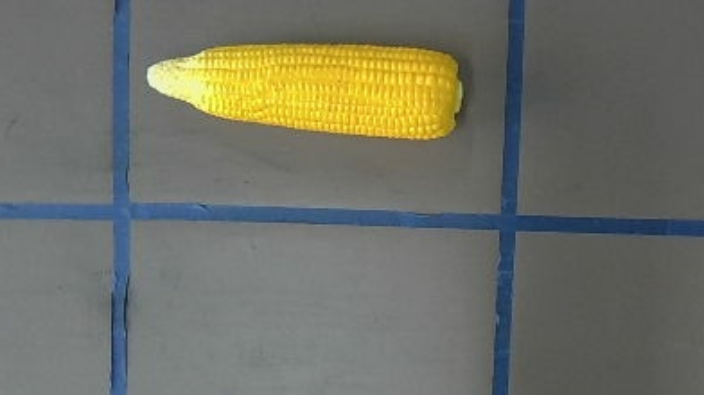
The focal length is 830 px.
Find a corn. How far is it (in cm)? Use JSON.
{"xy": [372, 90], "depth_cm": 46.2}
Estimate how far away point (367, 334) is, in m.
0.519
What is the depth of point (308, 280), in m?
0.518
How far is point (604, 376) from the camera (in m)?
0.516
